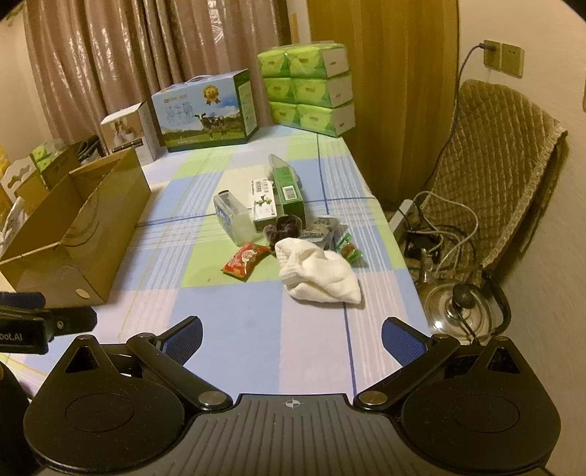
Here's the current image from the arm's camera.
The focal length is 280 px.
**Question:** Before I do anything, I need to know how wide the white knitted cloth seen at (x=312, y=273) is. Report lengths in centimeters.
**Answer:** Roughly 6.3 centimeters.

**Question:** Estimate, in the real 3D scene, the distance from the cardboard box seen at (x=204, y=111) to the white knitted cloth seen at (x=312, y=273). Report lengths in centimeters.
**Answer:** Roughly 61.6 centimeters.

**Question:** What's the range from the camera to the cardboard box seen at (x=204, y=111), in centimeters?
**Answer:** Roughly 66.5 centimeters.

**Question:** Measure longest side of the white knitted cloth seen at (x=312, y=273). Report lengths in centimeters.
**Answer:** Roughly 9.3 centimeters.

